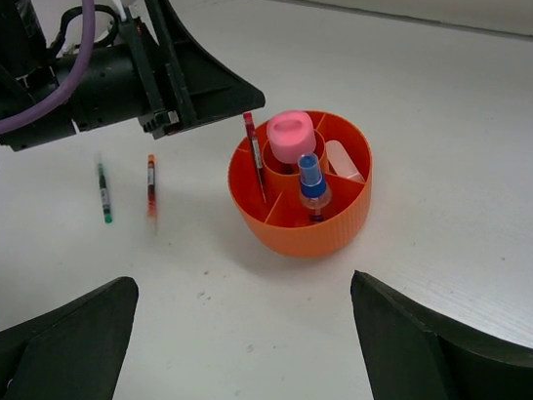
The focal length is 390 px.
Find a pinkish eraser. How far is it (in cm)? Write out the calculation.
Position in the image: (290, 128)
Endpoints: (270, 143), (314, 131)
Apparent span = √((314 − 270)² + (143 − 131)²) = 46 px
Actual span ≈ 3.9 cm
Depth = focal length × actual span / apparent span = 390 × 3.9 / 46 = 33.1 cm
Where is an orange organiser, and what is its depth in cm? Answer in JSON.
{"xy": [279, 222], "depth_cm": 38.6}
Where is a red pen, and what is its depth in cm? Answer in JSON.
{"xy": [256, 154], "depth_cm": 37.4}
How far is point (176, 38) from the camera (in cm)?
28.6
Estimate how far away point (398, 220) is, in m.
0.440
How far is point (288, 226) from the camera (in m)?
0.397
